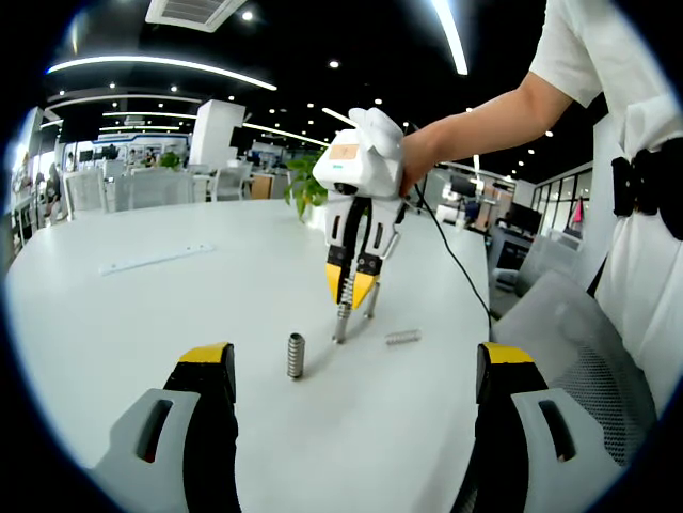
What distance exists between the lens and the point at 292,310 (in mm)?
326

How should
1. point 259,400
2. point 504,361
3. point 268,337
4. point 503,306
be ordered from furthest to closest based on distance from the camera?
point 503,306 → point 268,337 → point 259,400 → point 504,361

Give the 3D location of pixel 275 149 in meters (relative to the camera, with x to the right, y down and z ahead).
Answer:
(-2.193, -2.958, 5.864)

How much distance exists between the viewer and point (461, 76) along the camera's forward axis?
2396mm

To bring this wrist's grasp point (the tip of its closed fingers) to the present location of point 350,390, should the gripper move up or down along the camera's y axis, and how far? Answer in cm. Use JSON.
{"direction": "down", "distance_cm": 8.9}

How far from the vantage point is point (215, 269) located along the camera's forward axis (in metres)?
0.382

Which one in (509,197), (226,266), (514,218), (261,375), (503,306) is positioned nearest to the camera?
(261,375)

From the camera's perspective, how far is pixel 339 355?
25.7 cm

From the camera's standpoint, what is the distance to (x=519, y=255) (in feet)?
7.286

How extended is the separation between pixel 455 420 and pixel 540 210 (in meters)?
6.925

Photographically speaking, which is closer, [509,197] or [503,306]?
[503,306]

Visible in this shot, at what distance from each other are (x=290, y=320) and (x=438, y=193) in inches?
225.55

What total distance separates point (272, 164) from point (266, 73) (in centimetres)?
286.6

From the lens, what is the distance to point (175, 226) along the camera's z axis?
1.822 feet

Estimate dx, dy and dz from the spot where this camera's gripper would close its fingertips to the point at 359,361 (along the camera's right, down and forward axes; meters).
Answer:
(0.006, 0.075, 0.136)

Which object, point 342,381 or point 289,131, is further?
point 289,131

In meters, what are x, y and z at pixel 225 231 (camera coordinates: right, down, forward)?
(-0.372, -0.058, 0.597)

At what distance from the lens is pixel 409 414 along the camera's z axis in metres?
0.183

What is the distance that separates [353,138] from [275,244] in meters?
0.463

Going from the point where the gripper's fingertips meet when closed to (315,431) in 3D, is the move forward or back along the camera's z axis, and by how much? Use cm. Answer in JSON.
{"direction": "forward", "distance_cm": 3.7}

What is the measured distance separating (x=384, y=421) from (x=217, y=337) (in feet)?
0.708

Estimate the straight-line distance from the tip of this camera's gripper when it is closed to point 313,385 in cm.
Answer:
12.8

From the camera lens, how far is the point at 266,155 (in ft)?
18.822

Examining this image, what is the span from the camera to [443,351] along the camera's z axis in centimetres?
28.9

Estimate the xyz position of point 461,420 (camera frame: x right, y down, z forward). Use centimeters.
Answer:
(11.9, 18.3, 17.2)

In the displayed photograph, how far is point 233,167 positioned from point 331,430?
10.717 ft

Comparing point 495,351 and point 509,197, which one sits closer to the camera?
point 495,351
